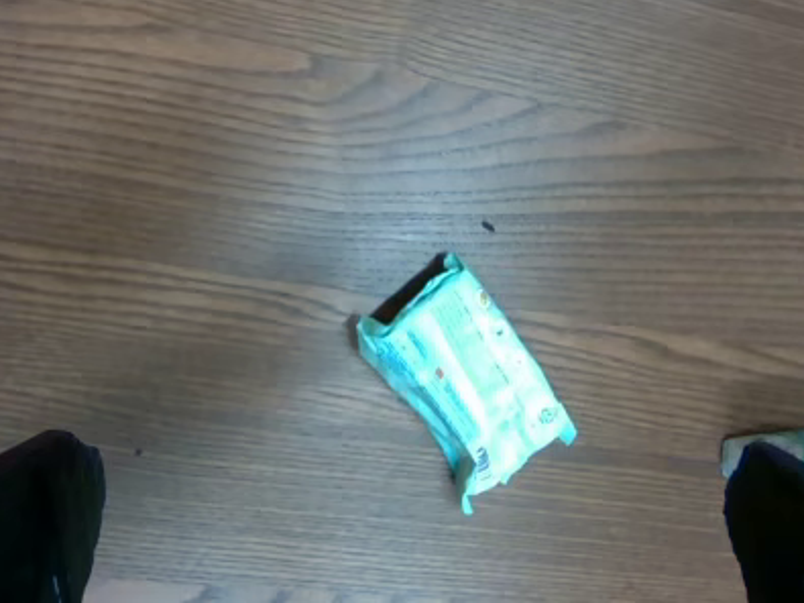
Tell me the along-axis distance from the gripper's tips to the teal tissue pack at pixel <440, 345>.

8.2 inches.

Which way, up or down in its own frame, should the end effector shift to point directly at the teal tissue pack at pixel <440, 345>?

Down.

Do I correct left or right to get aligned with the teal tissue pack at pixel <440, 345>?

Right.

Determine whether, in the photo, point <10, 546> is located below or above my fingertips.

Below.

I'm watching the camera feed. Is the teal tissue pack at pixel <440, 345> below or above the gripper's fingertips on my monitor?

Above.

